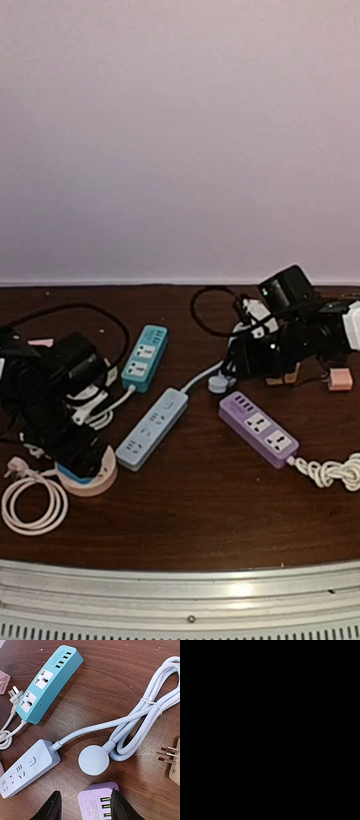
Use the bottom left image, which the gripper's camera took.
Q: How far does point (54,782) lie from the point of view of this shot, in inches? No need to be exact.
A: 8 inches
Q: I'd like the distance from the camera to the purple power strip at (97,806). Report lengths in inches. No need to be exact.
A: 5 inches
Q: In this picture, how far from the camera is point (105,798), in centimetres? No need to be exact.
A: 14 centimetres
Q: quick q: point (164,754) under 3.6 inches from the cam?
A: No
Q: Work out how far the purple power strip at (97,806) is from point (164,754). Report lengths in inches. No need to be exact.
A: 4 inches
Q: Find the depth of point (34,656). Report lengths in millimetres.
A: 276 millimetres
